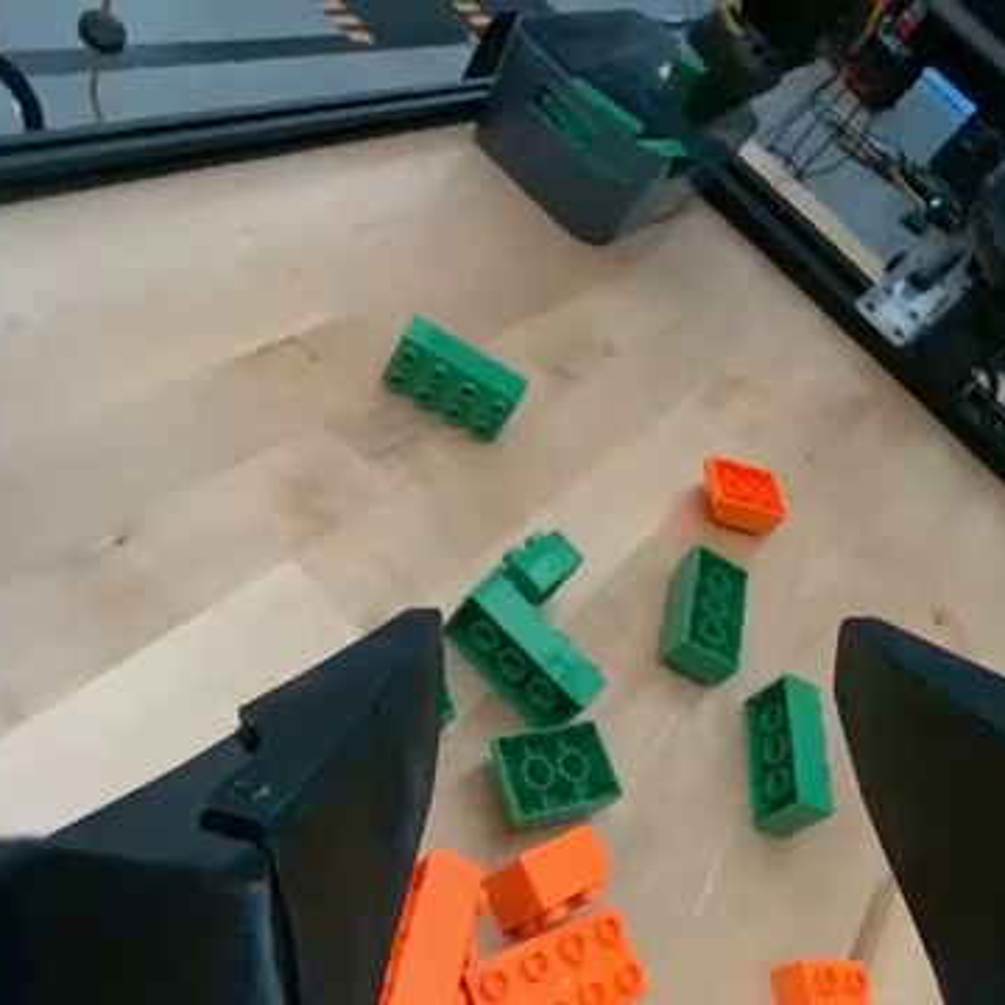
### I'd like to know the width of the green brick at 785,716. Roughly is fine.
It measures about 35mm.

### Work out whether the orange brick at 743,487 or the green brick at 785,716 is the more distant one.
I think the orange brick.

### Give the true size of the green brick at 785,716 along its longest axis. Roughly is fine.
About 68mm, I think.

